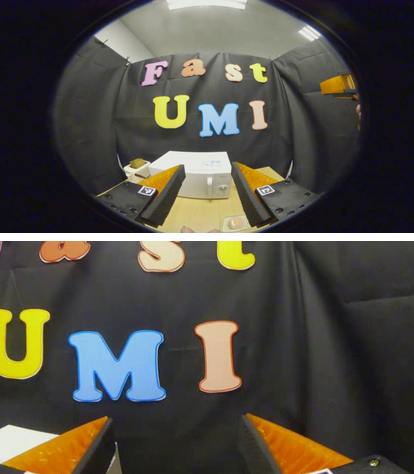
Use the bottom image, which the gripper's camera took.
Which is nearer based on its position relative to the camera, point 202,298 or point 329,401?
point 329,401

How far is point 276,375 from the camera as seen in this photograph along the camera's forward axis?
2.901 ft

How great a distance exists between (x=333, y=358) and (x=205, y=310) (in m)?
0.473

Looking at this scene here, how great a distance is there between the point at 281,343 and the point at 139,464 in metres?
0.698

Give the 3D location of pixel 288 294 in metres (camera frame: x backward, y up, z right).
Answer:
(-0.899, 0.259, 0.319)

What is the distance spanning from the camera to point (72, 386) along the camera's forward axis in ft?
2.495

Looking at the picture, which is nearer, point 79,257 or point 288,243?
point 79,257

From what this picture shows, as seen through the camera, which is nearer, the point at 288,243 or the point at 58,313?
the point at 58,313

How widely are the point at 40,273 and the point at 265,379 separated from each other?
0.941 meters

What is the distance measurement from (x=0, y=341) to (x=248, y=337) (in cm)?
92.2

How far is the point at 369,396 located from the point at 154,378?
2.195ft

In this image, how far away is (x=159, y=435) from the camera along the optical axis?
80.5 cm

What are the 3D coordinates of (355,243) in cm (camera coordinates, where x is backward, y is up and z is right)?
(-62.1, 37.4, 48.8)

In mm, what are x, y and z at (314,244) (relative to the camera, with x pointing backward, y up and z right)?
(-793, 454, 422)

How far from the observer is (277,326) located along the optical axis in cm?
89.7

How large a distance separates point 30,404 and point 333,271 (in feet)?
3.844

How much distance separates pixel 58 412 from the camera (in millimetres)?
750

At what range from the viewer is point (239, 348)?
0.870 metres

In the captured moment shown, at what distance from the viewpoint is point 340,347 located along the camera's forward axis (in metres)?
0.724

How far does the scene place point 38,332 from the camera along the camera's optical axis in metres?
0.737

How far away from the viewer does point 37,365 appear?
2.419 ft
